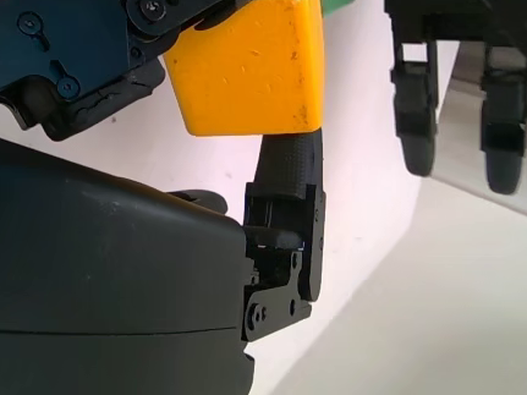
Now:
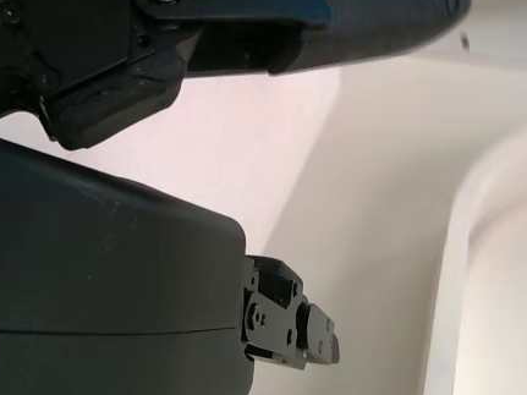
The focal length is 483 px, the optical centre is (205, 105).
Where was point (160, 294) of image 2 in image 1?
on the gripper
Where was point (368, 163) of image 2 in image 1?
[425, 314]
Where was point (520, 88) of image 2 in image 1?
out of view
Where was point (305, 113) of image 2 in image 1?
[365, 240]
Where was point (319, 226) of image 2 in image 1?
[350, 372]
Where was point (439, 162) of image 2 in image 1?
[513, 341]
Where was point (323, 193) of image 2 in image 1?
[364, 334]
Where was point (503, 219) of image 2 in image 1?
out of view
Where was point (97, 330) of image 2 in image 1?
on the gripper
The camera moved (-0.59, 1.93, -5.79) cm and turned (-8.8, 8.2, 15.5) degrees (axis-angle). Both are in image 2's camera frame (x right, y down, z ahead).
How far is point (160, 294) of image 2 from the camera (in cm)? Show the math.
Match in image 1: it moves with the camera, so can't triangulate
Depth ≈ 7.7 cm
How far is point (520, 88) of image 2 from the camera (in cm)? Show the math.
Match in image 1: out of view, so can't triangulate
Depth ≈ 124.2 cm
